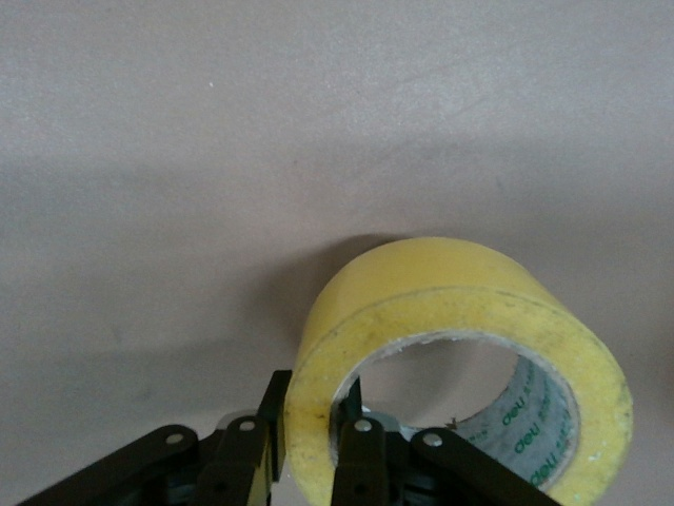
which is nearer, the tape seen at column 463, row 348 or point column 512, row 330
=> point column 512, row 330
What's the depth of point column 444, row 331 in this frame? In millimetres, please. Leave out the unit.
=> 119
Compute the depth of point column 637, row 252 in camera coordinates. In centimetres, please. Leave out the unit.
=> 22.5
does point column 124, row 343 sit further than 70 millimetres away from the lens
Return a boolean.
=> true
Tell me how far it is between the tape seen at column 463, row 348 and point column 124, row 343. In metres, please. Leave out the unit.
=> 0.160
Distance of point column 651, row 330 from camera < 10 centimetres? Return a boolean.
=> false
